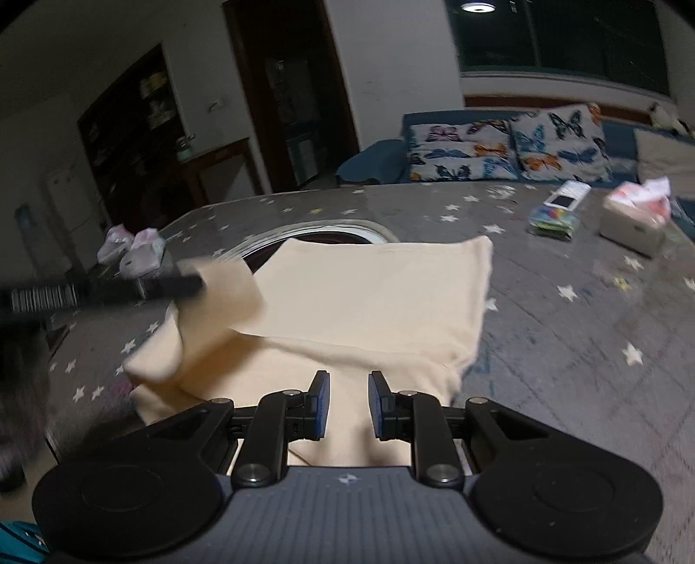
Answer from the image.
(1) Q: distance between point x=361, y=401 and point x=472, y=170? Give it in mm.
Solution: Approx. 1699 millimetres.
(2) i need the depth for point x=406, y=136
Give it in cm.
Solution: Approx. 183.2 centimetres.
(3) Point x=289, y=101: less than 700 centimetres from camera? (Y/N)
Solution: Y.
